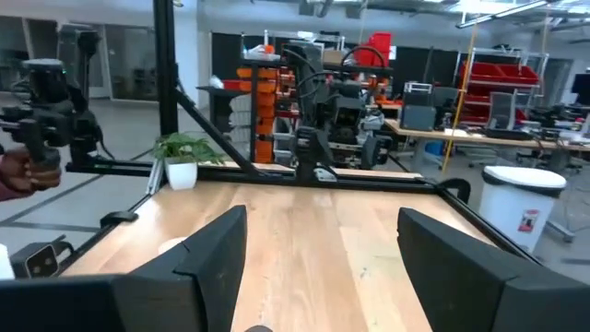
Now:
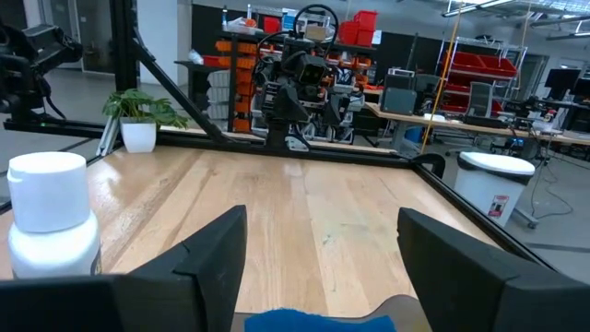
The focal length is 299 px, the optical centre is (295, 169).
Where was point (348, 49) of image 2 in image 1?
[366, 70]
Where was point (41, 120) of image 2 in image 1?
[95, 162]
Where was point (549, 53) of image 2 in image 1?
[573, 56]
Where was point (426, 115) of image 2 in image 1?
[447, 131]
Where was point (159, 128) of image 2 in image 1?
[199, 165]
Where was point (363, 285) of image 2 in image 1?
[402, 318]
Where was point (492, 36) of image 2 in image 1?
[510, 44]
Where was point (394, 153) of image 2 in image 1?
[418, 178]
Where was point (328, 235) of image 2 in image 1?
[364, 268]
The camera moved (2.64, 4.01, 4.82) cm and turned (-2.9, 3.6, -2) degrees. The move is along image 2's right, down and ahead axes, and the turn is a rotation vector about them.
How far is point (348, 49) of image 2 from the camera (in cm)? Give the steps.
Same point in image 1: (366, 70)
Lens distortion: small
Corrected for the turn = (366, 70) rotated by (2.9, -3.6, 2) degrees = (351, 57)
Shift in y = 57 - 49 = 8 px, too small to triangulate
Estimated depth ≈ 231.8 cm
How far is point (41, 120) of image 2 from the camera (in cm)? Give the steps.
Same point in image 1: (95, 162)
Lens distortion: small
Corrected for the turn = (95, 162) rotated by (2.9, -3.6, 2) degrees = (67, 138)
Shift in x = 67 - 41 = 26 px
Pixels from centre = 67 - 295 = -228 px
Depth = (focal length · move right - pixels from centre · move ahead) / shift = (299 · 2.64 - (-228) · 4.82) / 26 = (789.36 - (-1098.96)) / 26 = 1888.32 / 26 = 72.6 cm
